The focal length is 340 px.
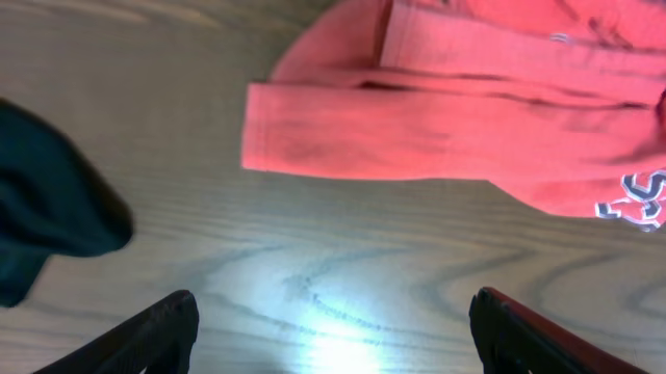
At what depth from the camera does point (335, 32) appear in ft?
0.920

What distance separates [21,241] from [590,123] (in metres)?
0.450

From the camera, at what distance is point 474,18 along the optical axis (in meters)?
0.276

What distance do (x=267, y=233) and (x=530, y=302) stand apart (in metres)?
0.243

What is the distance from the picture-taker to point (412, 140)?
27.5 cm

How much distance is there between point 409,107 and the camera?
27.3 centimetres

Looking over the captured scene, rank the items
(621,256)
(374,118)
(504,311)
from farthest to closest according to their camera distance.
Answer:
(621,256) > (374,118) > (504,311)

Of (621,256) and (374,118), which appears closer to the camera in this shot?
(374,118)

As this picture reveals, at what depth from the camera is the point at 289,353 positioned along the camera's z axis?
0.291 meters

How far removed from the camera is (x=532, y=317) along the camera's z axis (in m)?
0.072

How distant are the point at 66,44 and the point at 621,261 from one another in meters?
0.519

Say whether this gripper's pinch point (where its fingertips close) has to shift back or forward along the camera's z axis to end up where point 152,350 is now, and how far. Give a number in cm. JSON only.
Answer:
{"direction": "back", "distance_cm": 2.3}

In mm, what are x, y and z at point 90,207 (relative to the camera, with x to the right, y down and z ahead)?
(-186, 15, 253)

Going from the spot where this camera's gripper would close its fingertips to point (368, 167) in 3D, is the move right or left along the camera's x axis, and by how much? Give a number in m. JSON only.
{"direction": "right", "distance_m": 0.028}

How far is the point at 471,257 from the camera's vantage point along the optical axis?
29.8 cm

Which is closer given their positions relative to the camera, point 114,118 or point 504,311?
point 504,311

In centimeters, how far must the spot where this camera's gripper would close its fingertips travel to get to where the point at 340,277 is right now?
20.2

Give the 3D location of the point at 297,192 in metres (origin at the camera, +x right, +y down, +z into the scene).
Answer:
(-0.033, 0.005, 0.288)

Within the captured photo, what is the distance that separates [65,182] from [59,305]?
0.351ft

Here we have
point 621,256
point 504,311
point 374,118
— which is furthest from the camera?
point 621,256

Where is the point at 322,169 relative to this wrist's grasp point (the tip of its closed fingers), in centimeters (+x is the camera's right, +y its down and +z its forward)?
(-1.0, -4.8, 18.6)

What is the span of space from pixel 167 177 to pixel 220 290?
105 mm

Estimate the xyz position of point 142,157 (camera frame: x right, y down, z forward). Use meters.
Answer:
(-0.161, -0.025, 0.280)

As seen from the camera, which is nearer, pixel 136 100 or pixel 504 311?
pixel 504 311

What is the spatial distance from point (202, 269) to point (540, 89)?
0.319m

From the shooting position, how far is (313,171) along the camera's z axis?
0.281 metres

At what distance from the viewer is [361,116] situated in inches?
10.83
